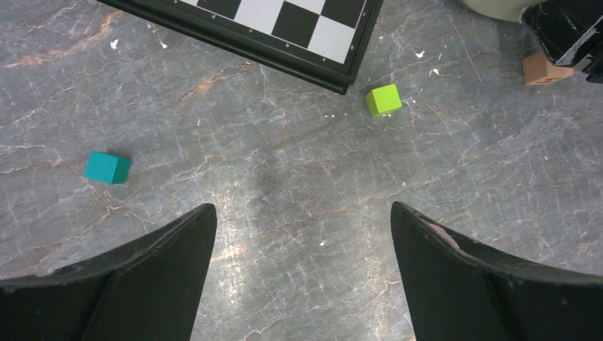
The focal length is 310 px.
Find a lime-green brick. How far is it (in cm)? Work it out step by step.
Location: (384, 101)
Endpoints: (368, 105), (398, 95)
Size in pixels = √((398 - 368)² + (105 - 95)²) = 32 px
Physical size ≈ 3.0 cm
Distance = focal length × physical size / size in pixels = 310 × 3.0 / 32 = 29.1 cm
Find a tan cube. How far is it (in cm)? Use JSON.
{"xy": [543, 74], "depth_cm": 31.7}
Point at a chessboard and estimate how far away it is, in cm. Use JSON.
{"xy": [304, 37], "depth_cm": 28.1}
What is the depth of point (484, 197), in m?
0.33
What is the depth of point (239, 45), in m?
0.30
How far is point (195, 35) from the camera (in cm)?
30.4
